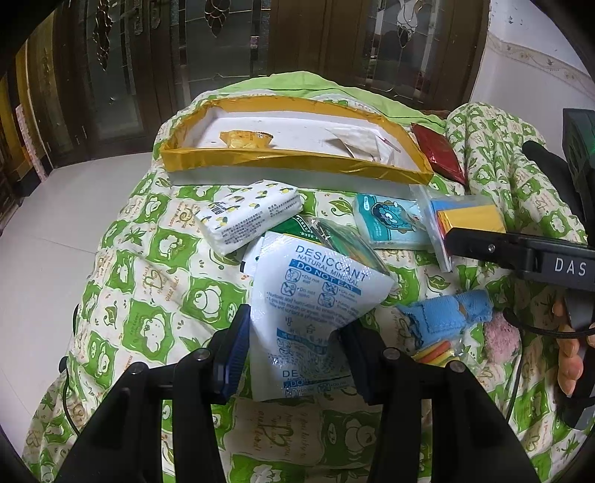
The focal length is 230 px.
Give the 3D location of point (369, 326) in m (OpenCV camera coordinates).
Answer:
(0.053, 0.055, 0.152)

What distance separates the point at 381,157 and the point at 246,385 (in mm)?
242

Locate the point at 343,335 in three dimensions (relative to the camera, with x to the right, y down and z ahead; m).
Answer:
(0.022, 0.040, 0.099)

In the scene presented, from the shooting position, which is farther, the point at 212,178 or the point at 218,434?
the point at 212,178

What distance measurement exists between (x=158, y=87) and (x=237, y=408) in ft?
4.768

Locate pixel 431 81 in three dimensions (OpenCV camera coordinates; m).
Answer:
(0.655, -0.819, 0.737)

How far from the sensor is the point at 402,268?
187 mm

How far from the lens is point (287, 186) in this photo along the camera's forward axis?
0.560 ft

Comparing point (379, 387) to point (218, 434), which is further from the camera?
point (218, 434)

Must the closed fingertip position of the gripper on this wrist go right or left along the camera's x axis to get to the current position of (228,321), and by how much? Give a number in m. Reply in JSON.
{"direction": "left", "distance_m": 0.045}

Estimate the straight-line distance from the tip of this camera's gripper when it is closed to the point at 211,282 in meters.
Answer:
0.067

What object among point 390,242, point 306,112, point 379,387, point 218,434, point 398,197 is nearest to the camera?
point 379,387

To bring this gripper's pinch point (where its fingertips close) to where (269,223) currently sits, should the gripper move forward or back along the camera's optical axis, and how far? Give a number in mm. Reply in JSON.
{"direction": "forward", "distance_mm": 31}

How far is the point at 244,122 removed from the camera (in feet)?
1.039

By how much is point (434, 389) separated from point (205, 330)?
0.418ft

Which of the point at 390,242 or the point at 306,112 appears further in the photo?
the point at 306,112

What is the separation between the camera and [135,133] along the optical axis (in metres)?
1.073

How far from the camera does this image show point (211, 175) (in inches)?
8.12

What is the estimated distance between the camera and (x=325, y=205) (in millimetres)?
215

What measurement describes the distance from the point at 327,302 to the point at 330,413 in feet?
0.234

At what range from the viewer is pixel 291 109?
32.2 cm

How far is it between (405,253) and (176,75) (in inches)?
52.87

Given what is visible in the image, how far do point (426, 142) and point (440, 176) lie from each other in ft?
0.263

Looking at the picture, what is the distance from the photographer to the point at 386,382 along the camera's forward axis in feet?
0.213

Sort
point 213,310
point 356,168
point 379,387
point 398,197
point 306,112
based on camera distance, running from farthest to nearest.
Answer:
point 306,112 > point 398,197 > point 356,168 > point 213,310 > point 379,387

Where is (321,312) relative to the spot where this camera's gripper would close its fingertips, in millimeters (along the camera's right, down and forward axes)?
(12, -5, -26)

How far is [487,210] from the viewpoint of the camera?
5.71 inches
